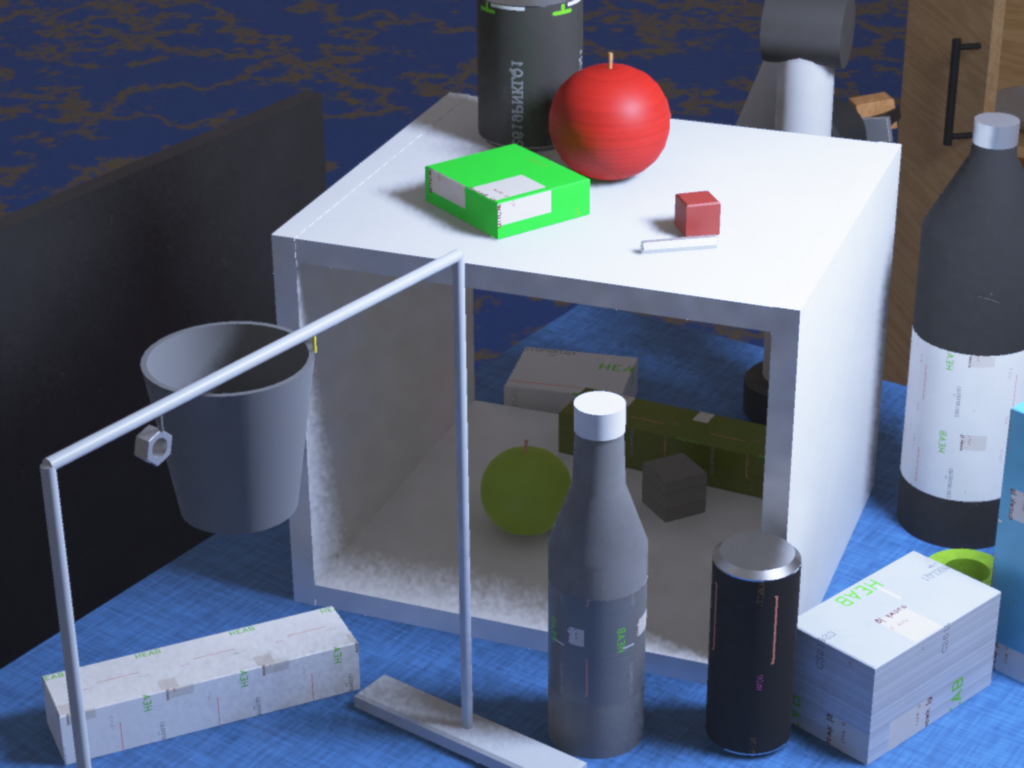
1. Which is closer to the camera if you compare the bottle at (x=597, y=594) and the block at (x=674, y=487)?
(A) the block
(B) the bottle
B
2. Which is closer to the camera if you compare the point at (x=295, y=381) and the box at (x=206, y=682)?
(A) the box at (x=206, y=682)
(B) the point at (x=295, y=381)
B
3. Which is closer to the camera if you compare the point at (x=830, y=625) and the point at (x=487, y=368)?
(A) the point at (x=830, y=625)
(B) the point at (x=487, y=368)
A
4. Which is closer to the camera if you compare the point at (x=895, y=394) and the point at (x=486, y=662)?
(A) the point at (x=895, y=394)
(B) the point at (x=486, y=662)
B
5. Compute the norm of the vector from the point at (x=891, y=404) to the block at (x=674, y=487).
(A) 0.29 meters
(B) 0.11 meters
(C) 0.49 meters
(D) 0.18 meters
A
